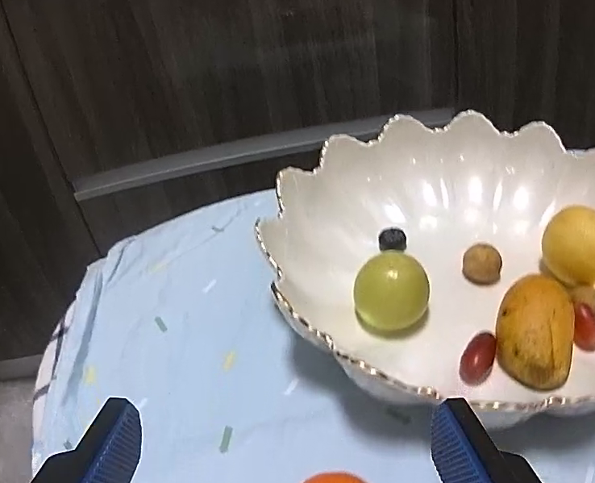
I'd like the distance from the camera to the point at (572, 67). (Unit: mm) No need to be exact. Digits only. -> 664
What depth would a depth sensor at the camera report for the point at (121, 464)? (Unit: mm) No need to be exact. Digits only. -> 95
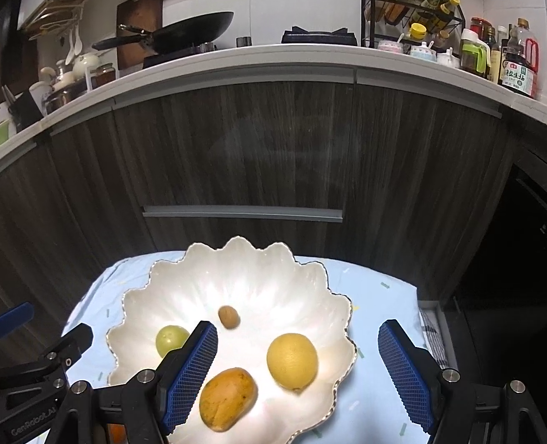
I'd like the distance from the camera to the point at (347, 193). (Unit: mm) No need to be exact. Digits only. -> 586
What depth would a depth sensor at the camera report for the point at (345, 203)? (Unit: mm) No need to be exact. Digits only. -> 600
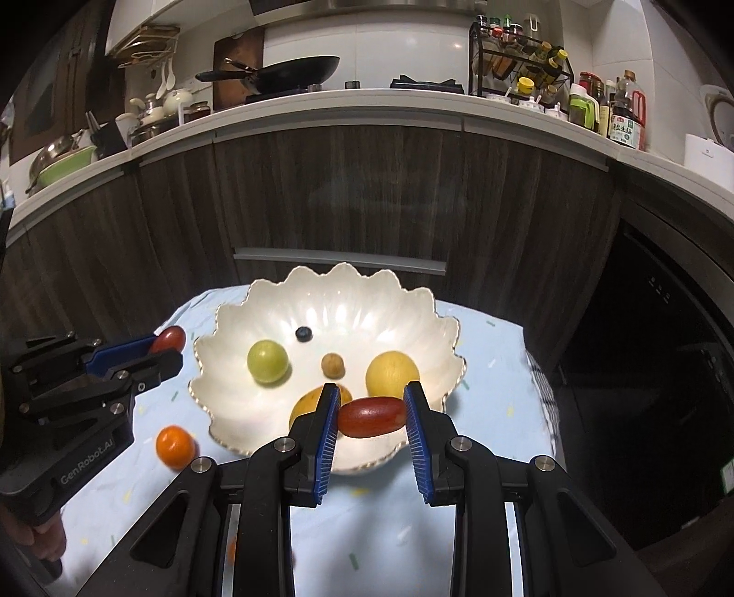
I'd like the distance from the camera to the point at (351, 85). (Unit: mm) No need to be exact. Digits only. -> 500
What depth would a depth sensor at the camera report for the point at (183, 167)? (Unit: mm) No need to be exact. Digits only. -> 574
